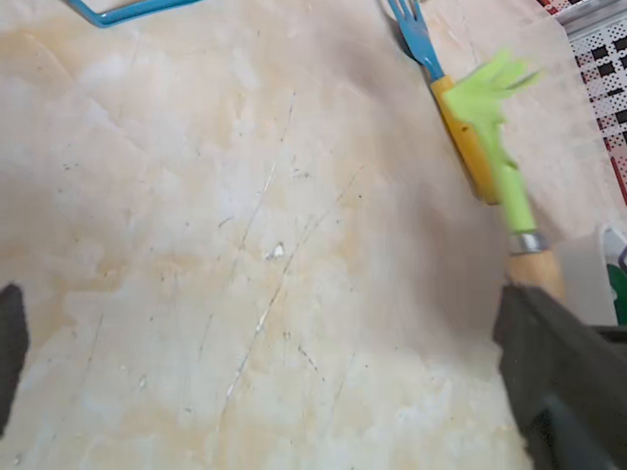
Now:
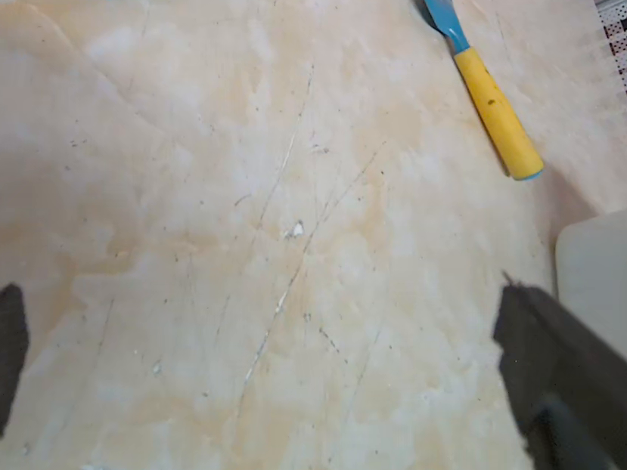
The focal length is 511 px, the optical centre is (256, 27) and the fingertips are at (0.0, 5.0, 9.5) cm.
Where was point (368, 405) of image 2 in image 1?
[344, 422]
